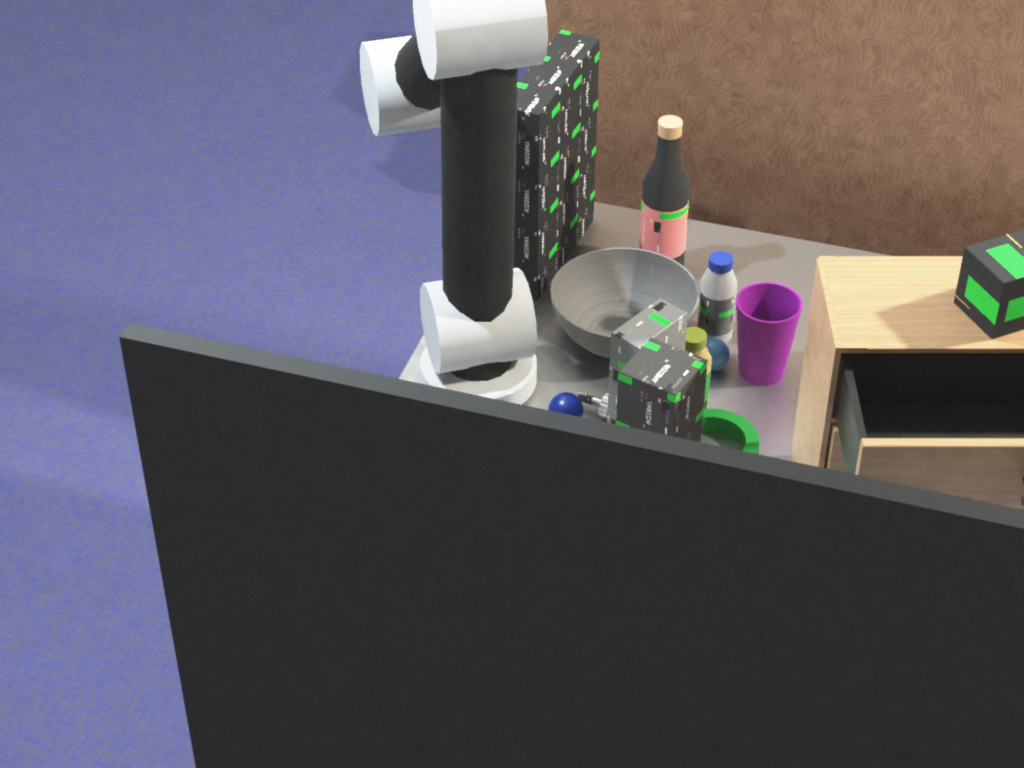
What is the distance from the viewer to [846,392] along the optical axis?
1.868 m

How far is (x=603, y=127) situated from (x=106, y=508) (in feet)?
4.064

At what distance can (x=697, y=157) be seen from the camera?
2.630 metres

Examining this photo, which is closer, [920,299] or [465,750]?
[465,750]

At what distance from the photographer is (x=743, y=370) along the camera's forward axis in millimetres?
2268

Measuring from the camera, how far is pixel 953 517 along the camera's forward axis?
137.8 centimetres

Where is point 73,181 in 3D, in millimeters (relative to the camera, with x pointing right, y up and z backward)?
(-974, 450, -4105)

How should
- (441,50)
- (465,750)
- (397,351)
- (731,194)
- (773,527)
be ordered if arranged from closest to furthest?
(773,527) < (465,750) < (441,50) < (731,194) < (397,351)

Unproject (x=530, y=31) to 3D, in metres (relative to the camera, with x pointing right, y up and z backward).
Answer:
(0.019, 0.359, -1.885)

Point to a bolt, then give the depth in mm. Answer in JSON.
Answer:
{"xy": [596, 402], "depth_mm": 2218}

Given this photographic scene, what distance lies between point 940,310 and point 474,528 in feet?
2.073

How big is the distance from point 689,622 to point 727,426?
2.224ft

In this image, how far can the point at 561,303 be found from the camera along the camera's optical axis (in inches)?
91.77

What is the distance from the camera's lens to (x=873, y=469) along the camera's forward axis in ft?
5.866

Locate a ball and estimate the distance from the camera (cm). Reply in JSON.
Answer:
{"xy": [718, 353], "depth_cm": 226.5}

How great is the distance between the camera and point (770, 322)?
2.190m

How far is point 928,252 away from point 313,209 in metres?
1.754

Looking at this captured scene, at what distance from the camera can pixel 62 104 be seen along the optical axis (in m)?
4.349

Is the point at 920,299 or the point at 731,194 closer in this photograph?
the point at 920,299
